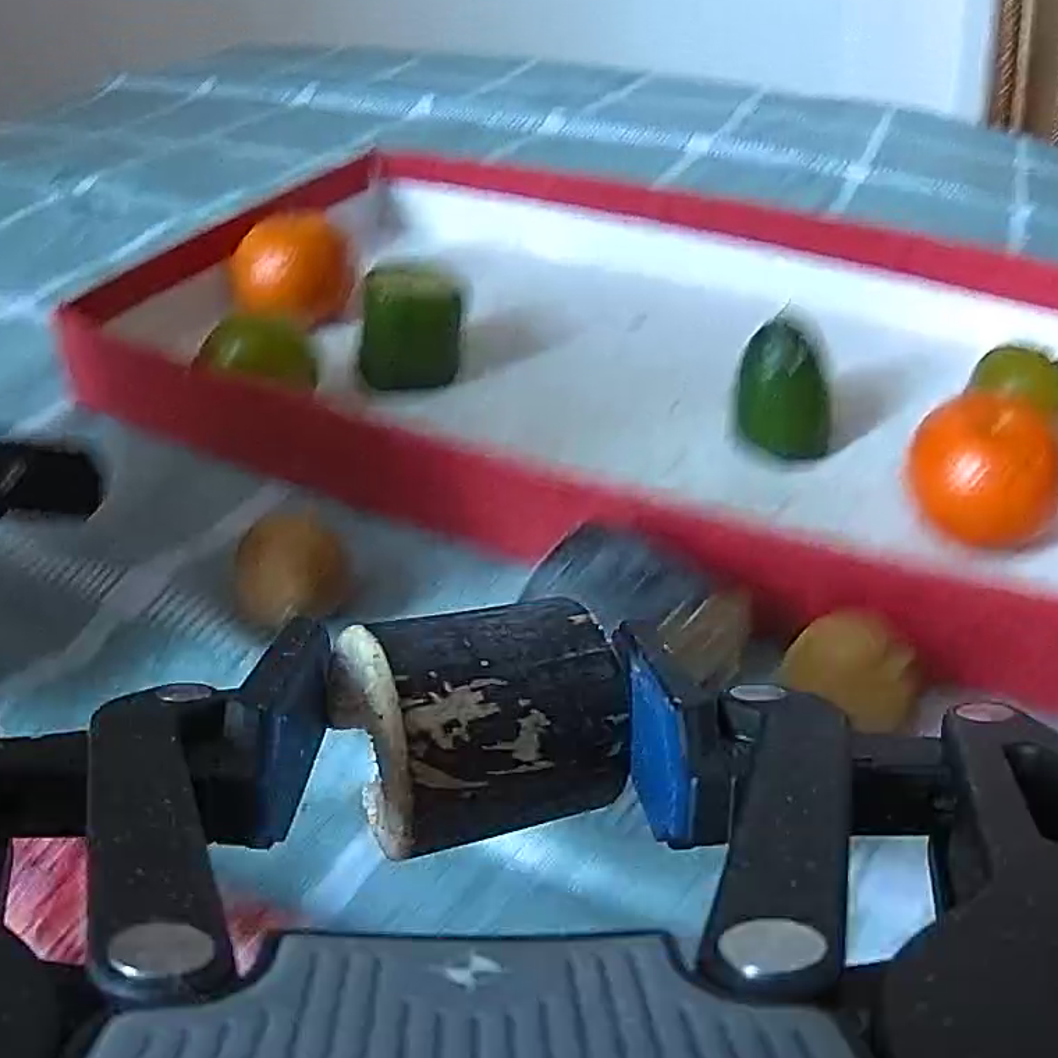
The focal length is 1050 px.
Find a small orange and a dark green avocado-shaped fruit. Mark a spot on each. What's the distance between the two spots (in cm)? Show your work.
Small orange: at (984, 468), depth ≈ 23.1 cm
Dark green avocado-shaped fruit: at (784, 412), depth ≈ 27.6 cm
Offset in the image plane ≈ 4.1 cm
Depth offset = 27.6 − 23.1 = 4.5 cm
Distance = √(offset in the image plane² + depth offset²) = √(4.1² + 4.5²) = 6.1 cm
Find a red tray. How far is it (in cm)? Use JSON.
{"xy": [614, 305], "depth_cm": 36.9}
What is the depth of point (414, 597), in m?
0.241
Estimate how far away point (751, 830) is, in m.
0.071
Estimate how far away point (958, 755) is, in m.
0.079
